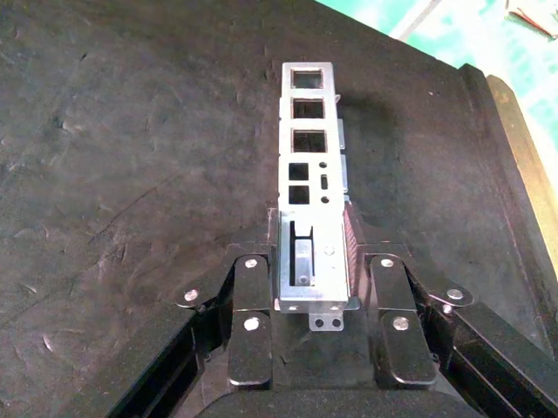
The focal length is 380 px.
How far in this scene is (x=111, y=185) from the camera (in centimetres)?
14.9

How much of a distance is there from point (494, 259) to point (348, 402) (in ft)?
0.69

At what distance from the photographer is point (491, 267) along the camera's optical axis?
0.23 metres

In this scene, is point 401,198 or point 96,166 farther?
point 401,198

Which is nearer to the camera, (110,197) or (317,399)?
(317,399)

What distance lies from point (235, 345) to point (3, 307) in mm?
85

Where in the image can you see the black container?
[92, 174]

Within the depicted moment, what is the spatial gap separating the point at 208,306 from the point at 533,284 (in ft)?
0.79

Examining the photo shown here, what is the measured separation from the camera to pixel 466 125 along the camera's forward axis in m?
0.28

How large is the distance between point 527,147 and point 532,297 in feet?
0.46

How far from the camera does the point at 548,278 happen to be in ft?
0.85

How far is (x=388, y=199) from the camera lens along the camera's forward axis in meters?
0.22

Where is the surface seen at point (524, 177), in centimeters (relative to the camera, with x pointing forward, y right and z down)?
(29.2, 19.3, -2.5)

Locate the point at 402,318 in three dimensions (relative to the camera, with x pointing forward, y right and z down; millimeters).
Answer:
(93, 31, 27)

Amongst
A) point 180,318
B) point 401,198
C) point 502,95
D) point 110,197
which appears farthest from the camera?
point 502,95

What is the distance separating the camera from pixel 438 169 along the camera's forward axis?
0.24m

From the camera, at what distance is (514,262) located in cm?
24.6

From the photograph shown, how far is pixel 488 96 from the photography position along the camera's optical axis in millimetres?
319
